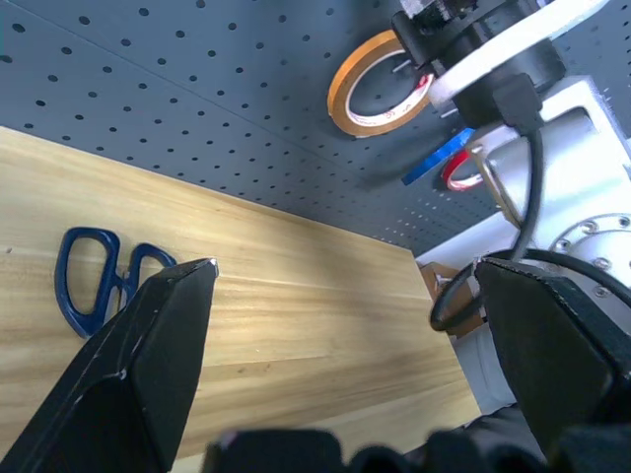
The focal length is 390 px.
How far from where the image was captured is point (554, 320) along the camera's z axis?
7.3 cm

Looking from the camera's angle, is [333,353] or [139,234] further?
[333,353]

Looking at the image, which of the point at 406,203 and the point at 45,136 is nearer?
the point at 45,136

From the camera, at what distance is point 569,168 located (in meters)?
0.17

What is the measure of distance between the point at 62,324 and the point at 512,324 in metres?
0.25

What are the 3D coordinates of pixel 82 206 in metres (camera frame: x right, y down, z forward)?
(-0.173, -0.025, 0.287)

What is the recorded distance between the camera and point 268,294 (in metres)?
0.38

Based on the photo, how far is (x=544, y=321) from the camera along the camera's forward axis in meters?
0.08

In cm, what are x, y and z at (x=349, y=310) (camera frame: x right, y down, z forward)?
(4.1, 8.5, 46.2)

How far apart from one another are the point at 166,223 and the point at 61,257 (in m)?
0.09

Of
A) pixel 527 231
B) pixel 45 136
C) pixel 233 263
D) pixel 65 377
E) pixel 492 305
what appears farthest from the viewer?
pixel 233 263

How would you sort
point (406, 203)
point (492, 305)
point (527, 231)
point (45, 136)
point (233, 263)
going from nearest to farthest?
point (492, 305), point (527, 231), point (45, 136), point (233, 263), point (406, 203)

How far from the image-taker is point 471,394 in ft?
1.89

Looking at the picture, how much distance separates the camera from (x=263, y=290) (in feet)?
1.24

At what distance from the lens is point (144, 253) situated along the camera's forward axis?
297 mm

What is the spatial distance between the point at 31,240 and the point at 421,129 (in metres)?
0.35

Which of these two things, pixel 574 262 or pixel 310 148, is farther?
pixel 310 148

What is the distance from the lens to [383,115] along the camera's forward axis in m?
0.35

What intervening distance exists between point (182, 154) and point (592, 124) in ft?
0.98

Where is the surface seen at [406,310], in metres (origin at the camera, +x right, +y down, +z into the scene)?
(0.134, 0.104, 0.564)

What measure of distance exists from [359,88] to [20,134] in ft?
0.86

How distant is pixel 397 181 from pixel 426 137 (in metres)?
0.08

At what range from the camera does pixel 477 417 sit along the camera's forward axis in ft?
1.82
